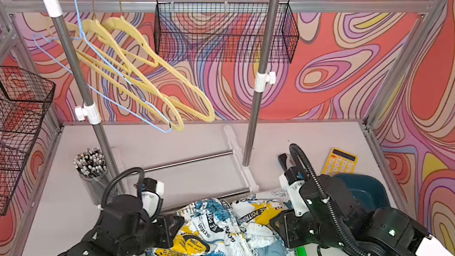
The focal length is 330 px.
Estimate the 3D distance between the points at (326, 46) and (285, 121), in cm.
32.4
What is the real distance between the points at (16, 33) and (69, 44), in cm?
49.6
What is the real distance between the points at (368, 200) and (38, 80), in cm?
100.7
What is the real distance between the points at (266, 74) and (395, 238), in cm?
44.9
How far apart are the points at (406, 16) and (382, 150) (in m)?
0.46
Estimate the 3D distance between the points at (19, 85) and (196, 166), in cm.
58.9
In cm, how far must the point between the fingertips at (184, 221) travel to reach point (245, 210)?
17.6
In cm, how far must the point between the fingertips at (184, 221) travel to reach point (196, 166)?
33.4
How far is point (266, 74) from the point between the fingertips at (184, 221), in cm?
39.3
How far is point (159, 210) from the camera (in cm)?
64.4
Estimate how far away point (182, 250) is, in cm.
73.2
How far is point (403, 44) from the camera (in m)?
1.03
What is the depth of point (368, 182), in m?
0.98
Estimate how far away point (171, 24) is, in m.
0.99
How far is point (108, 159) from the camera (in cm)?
83.5
